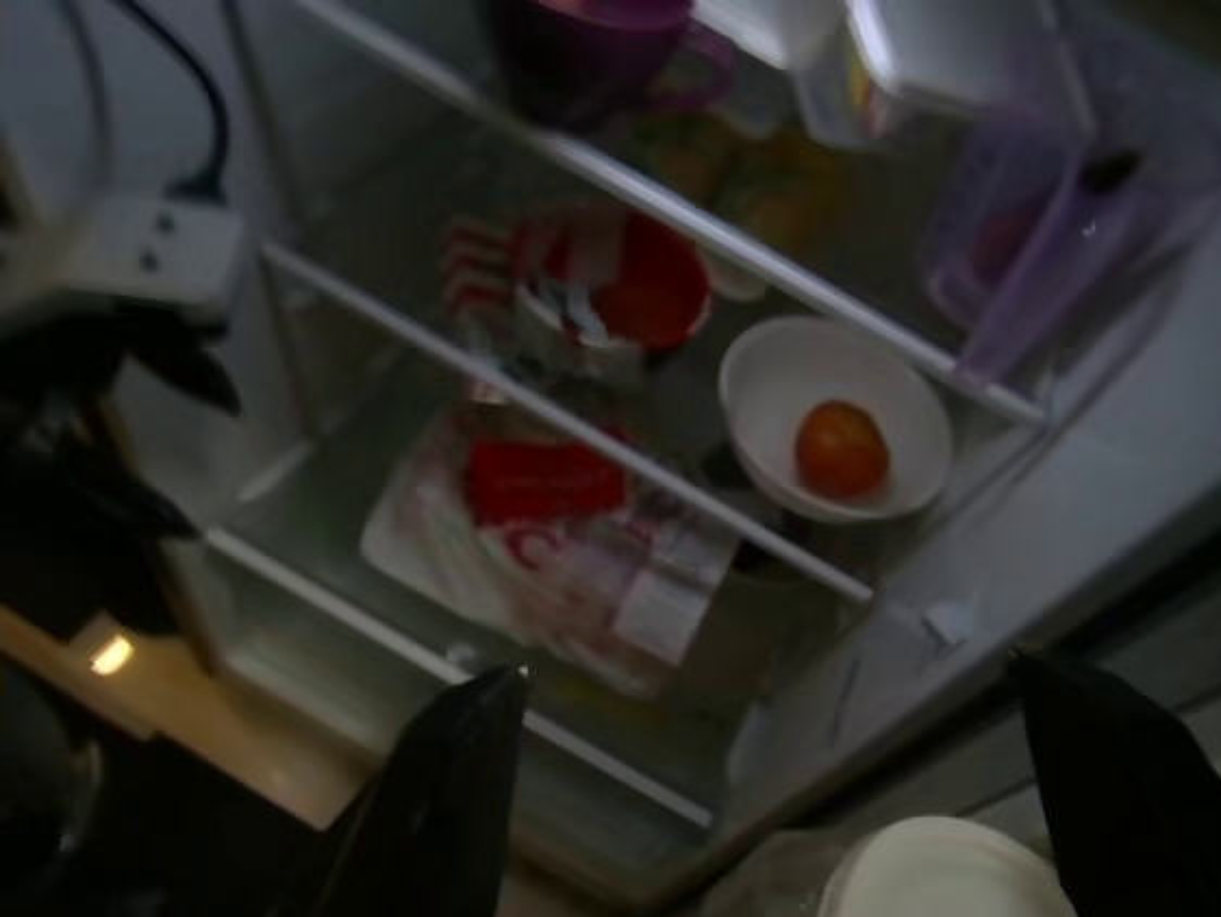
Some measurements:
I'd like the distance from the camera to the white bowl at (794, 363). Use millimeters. 620
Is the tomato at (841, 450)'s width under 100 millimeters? Yes.
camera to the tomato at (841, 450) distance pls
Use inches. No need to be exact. 22
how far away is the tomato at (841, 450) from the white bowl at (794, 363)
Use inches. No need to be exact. 3
